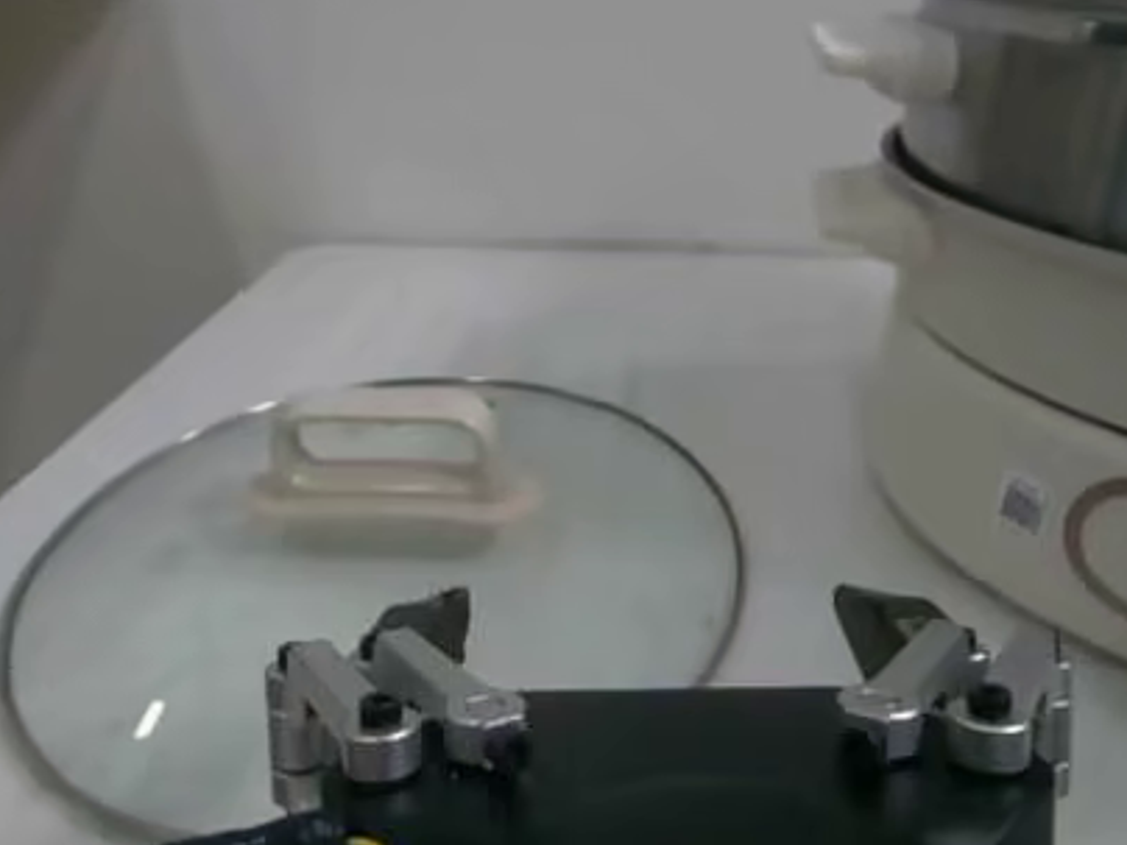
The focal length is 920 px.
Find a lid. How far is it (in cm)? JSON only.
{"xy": [366, 497], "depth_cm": 36.0}
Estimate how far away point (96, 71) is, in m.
0.672
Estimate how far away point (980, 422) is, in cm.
32.8
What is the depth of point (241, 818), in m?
0.270
